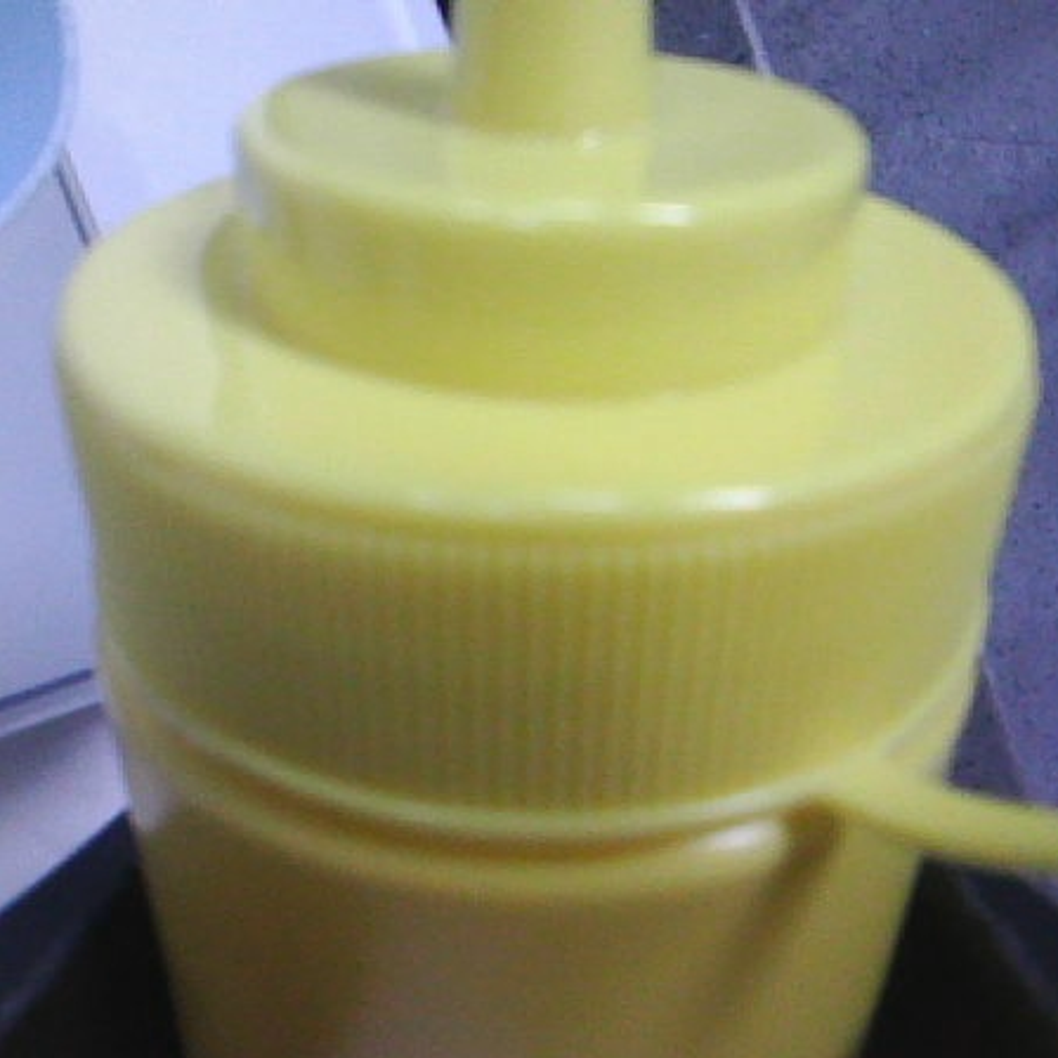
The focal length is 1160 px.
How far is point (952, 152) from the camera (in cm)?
35.4
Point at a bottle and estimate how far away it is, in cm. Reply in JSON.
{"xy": [551, 449], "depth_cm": 5.8}
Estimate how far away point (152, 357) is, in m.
0.07
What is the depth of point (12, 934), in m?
0.08
